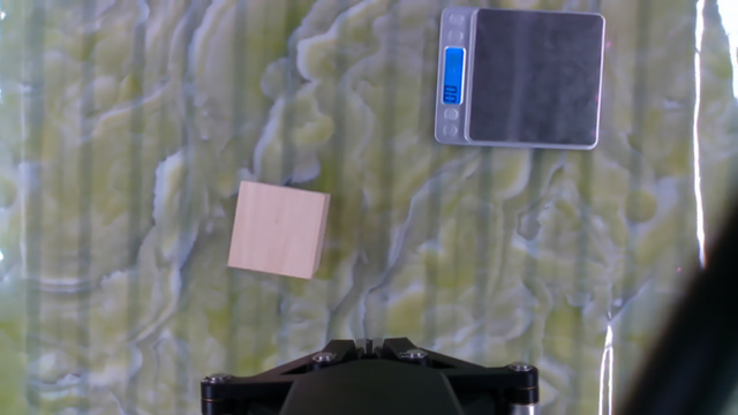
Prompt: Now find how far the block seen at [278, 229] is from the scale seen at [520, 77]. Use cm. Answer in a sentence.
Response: The actual distance between the scale seen at [520, 77] and the block seen at [278, 229] is close to 21.9 centimeters.

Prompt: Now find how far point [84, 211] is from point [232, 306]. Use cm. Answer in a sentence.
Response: The actual distance between point [232, 306] and point [84, 211] is close to 14.0 centimeters.

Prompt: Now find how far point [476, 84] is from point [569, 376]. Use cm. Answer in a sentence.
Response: The actual distance between point [569, 376] and point [476, 84] is close to 24.8 centimeters.

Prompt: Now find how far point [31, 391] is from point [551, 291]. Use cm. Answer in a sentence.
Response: The actual distance between point [551, 291] and point [31, 391] is close to 43.2 centimeters.

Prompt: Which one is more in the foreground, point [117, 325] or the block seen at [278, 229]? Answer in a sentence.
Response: Point [117, 325] and the block seen at [278, 229] differ in depth, and the closer of them is the block seen at [278, 229].

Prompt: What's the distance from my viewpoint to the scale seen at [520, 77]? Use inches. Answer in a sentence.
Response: The scale seen at [520, 77] lies at roughly 15.9 inches from the camera.

